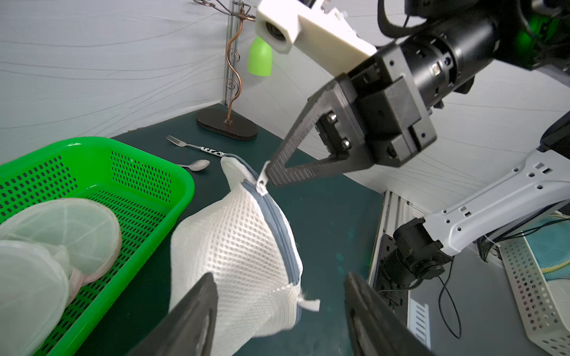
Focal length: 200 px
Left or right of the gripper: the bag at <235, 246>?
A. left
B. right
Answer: A. left
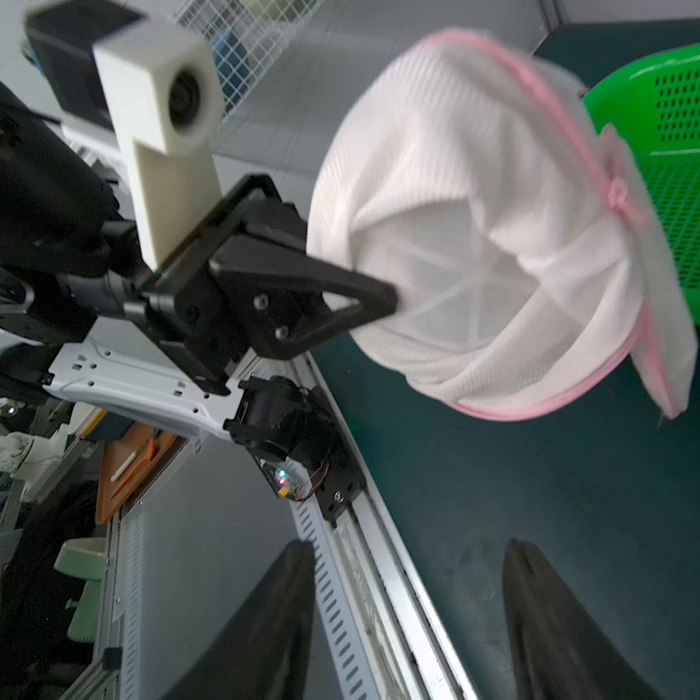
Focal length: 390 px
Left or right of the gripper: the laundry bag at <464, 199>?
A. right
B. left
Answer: A. right
